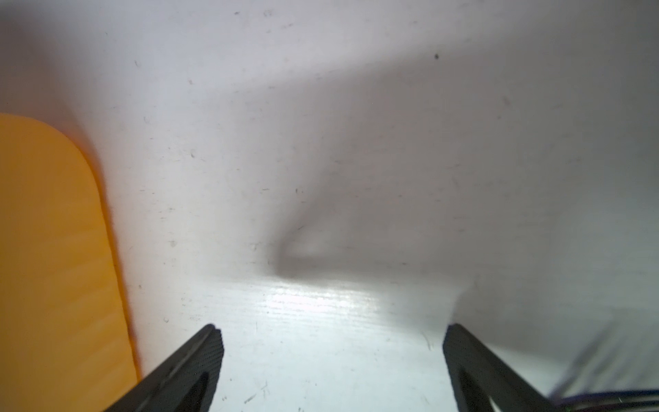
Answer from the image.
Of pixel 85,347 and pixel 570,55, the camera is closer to pixel 570,55.
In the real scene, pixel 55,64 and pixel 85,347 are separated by 13.9 centimeters, point to point.
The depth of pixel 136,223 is 13.1 centimeters.
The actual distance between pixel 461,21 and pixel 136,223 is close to 17.8 centimeters.
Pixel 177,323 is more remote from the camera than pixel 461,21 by 5.6 centimeters.
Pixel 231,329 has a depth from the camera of 12.9 centimeters.
